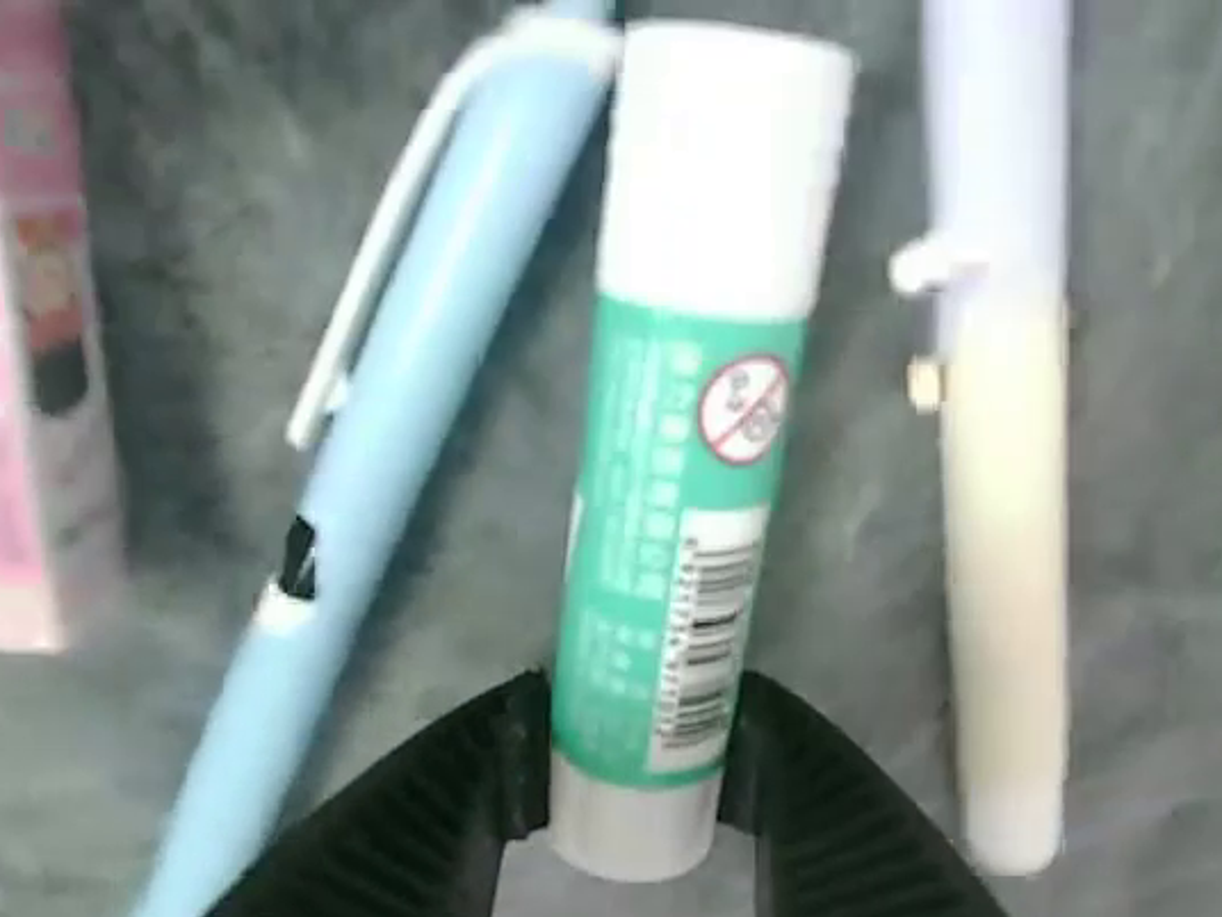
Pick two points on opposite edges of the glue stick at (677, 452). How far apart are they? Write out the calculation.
Actual size ≈ 1.9 cm
Opposite edges: (585, 437), (778, 470)
Apparent size = √((778 − 585)² + (470 − 437)²) = 196 px
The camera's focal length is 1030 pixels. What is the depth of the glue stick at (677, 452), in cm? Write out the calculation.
Distance from the camera = focal length × actual size / apparent size = 1030 × 1.9 / 196 = 10.0 cm
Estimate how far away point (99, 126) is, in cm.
9.7
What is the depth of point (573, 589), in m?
0.105
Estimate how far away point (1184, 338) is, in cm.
11.2
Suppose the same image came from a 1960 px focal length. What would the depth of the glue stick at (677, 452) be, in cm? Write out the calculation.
Distance from the camera = focal length × actual size / apparent size = 1960 × 1.9 / 196 = 19.0 cm
